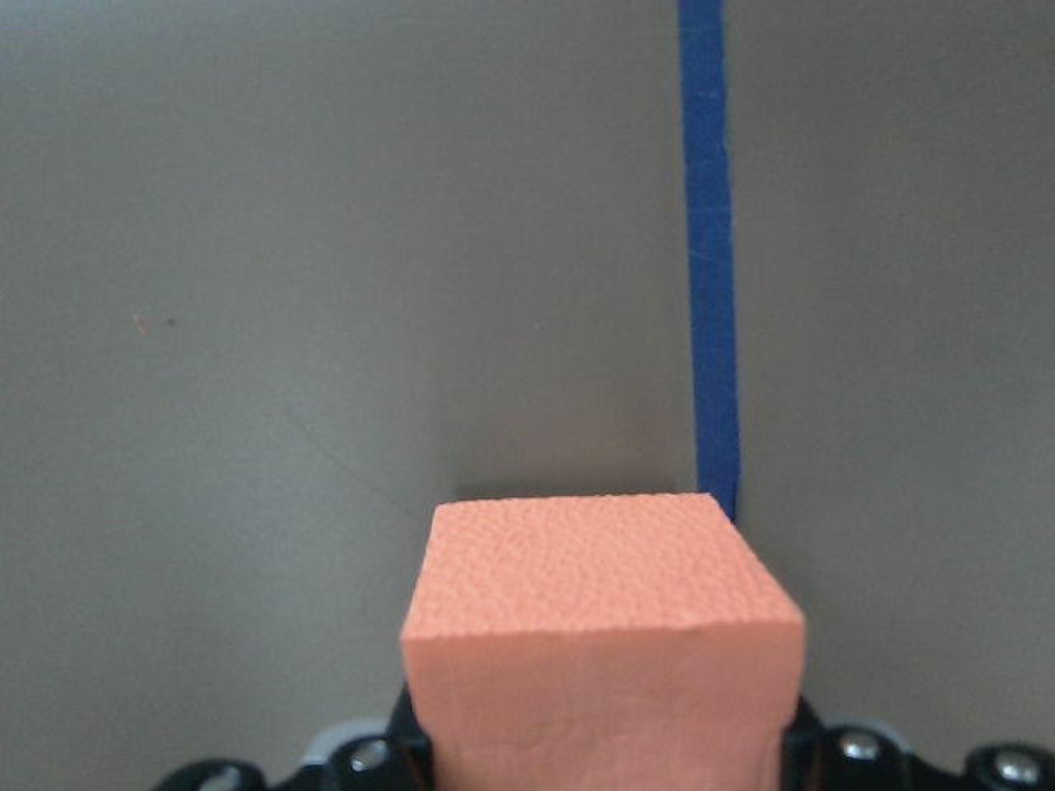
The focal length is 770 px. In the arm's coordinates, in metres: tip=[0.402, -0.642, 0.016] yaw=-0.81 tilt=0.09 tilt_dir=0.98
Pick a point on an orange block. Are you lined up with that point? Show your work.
Orange block: pixel (602, 643)
Where the gripper would land: (587, 671)
Gap right in the image ≈ 0.001 m
Gap up in the image ≈ 0.020 m
Image right, in the arm's axes = (cos(yaw), sin(yaw)) = (cos(-0.81), sin(-0.81)) = (0.689, -0.724)
Image up, in the arm's axes = (-sin(yaw), cos(yaw)) = (0.724, 0.689)
Move = gap right · image right + gap up · image up = 0.001 · (0.689, -0.724) + 0.020 · (0.724, 0.689) = (0.015, 0.013) m
Target = tip + move = (0.402, -0.642) + (0.015, 0.013) = (0.417, -0.629) m
Length of the move = √(0.015² + 0.013²) = 0.01985 m
Lined up (within 0.02 m)? 0.01985 < 0.02, so yes
